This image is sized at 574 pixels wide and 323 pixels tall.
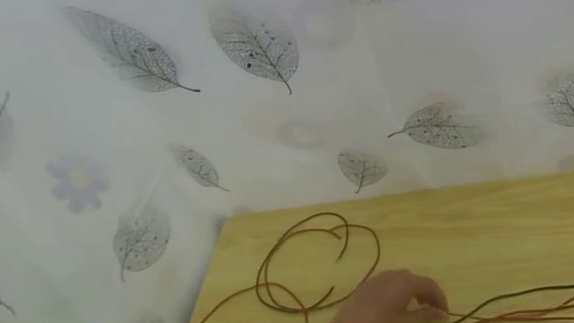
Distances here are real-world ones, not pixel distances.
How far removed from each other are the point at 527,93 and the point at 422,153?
0.609 feet

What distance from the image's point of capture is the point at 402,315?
53.7cm

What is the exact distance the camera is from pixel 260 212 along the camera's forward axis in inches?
33.99

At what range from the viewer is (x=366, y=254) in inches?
28.39

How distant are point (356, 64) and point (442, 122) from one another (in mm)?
164

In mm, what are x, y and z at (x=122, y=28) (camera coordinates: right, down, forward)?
(-193, -177, 593)

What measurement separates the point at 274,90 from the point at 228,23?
0.12 meters

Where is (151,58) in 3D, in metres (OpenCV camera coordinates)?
(-0.168, -0.144, 0.622)

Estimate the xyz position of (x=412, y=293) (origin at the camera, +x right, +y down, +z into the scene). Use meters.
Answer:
(0.141, 0.164, 0.530)

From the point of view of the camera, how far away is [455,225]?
69.5cm

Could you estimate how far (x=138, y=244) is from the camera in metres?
0.73

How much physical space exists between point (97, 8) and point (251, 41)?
17.7 centimetres

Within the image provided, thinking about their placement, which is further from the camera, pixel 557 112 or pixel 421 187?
pixel 421 187

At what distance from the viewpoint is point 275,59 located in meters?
0.59

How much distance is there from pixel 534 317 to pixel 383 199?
1.001 ft

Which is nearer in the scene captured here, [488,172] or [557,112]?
[557,112]

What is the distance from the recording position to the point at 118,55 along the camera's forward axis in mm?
628

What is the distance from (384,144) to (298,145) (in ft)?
0.43

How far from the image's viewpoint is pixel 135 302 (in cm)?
68.5

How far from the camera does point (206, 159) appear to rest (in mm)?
769
